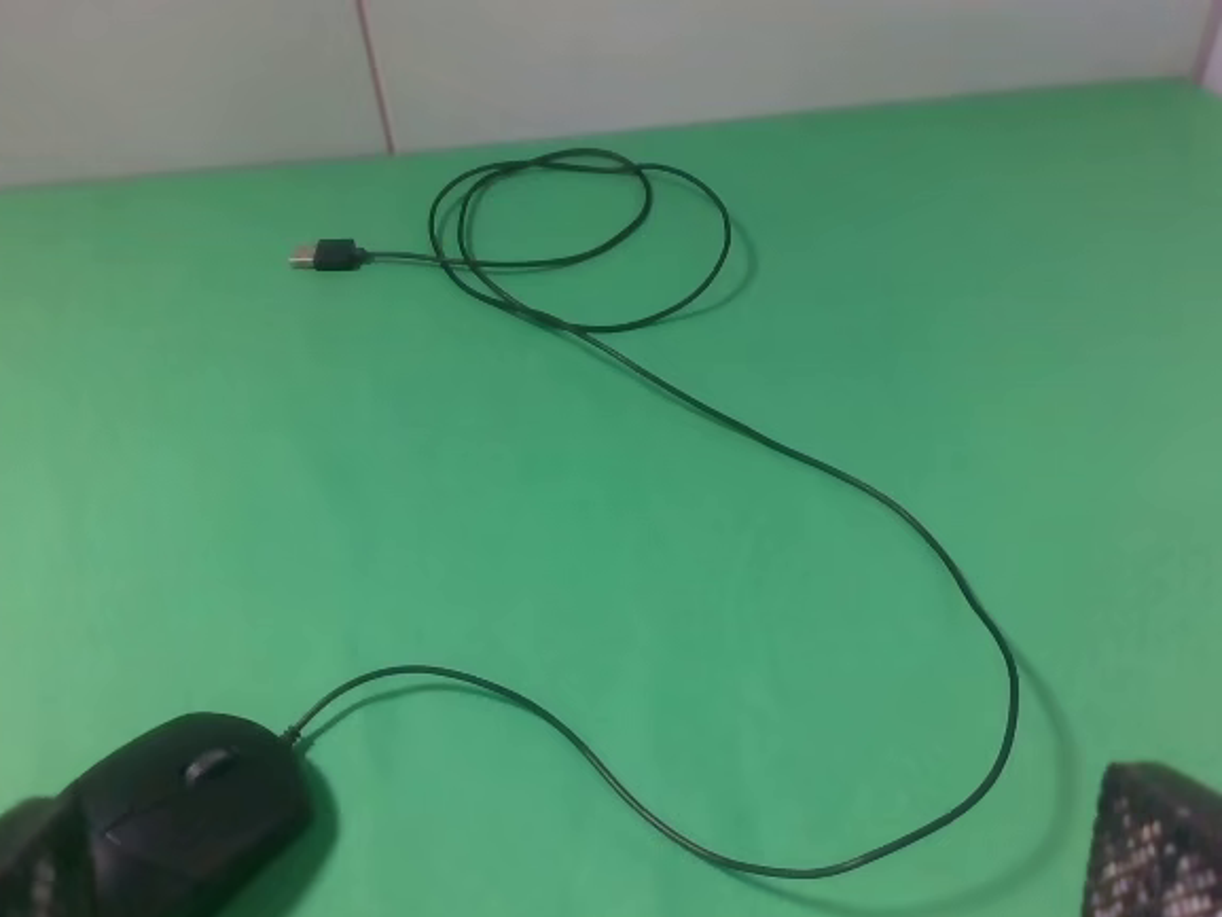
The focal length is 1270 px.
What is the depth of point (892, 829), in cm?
39.0
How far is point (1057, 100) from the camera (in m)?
0.658
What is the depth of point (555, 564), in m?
0.474
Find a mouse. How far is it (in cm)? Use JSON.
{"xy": [193, 805], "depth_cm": 38.4}
